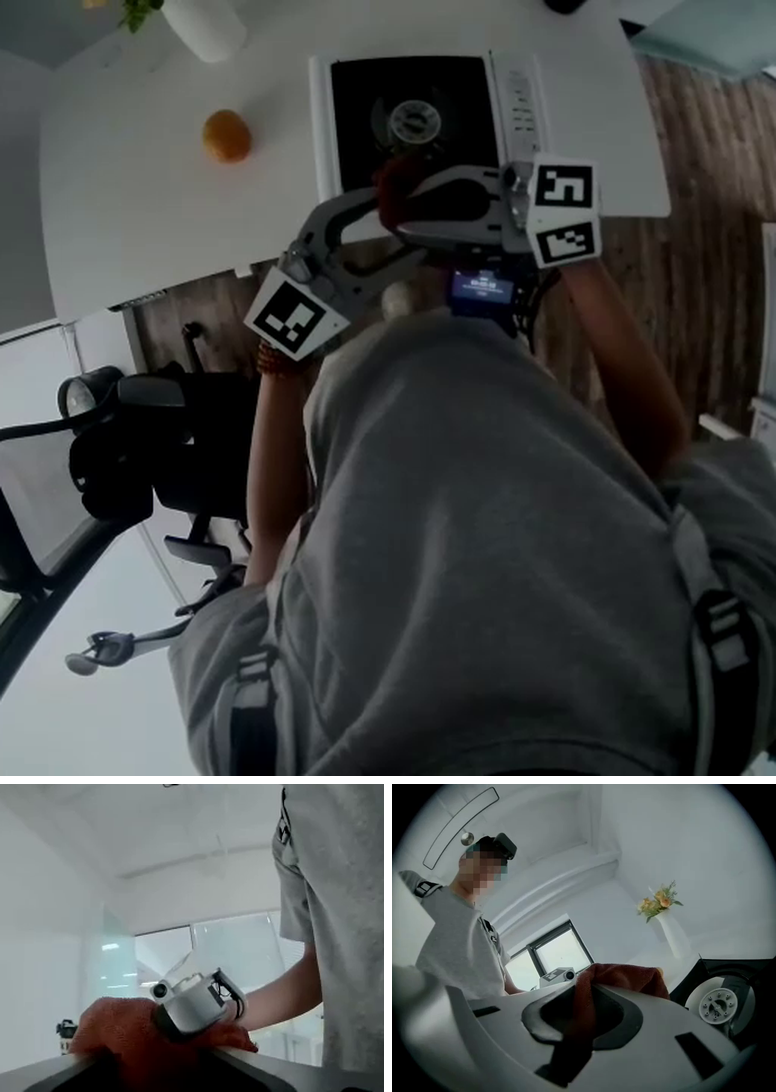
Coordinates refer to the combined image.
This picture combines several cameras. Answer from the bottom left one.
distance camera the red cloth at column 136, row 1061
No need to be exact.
66 mm
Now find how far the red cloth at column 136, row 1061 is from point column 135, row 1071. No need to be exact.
14 mm
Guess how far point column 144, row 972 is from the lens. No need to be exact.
2539 mm
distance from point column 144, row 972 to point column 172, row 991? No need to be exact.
2492 mm
